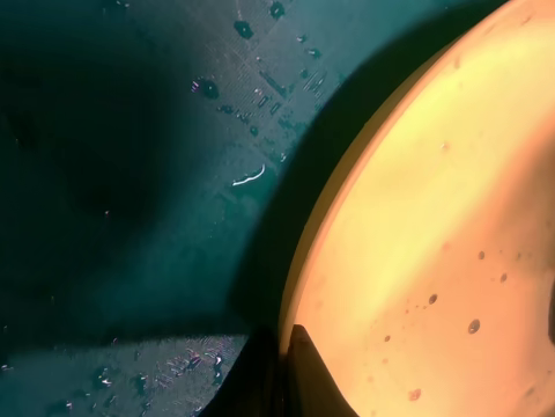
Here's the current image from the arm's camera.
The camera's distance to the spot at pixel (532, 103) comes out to 10.8 cm.
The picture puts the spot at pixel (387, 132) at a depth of 9.2 cm.
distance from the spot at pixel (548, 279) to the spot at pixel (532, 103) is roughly 6.6 cm
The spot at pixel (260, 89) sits 8.4 cm from the camera.
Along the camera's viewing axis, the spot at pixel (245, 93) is 8.3 cm out.
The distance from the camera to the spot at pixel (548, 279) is 13.3 cm.
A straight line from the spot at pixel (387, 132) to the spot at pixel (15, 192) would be 8.3 cm long.
